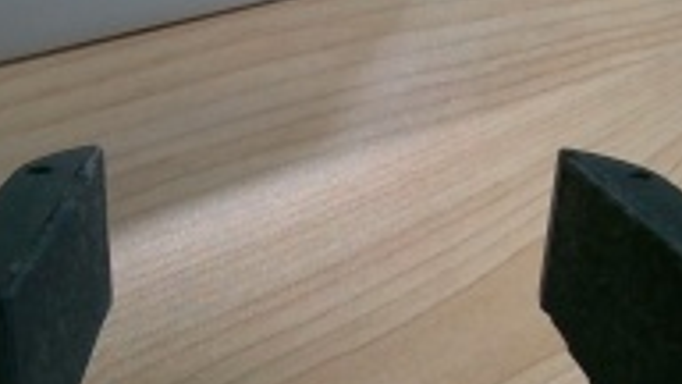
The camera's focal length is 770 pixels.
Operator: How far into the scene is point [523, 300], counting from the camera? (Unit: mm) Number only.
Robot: 177
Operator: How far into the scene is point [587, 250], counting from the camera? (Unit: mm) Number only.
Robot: 96
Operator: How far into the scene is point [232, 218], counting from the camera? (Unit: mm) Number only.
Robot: 156
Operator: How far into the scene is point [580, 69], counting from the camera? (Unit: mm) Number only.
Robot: 220
